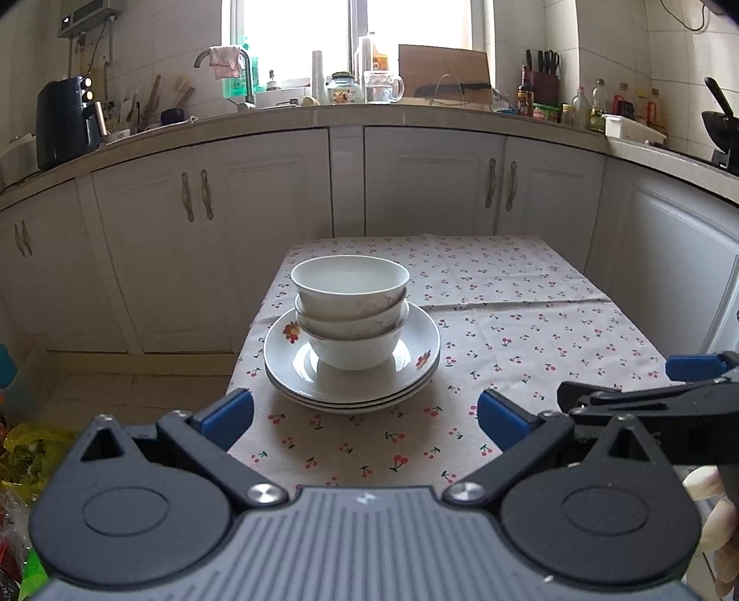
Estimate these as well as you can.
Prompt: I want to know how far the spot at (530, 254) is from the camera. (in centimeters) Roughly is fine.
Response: 65

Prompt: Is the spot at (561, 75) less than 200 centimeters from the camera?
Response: Yep

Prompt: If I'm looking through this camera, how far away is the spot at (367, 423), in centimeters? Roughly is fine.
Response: 31

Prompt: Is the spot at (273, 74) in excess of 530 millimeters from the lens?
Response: Yep

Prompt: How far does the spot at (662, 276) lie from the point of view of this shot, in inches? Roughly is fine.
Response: 26

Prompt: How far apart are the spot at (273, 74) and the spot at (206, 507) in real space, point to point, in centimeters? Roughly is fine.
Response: 149

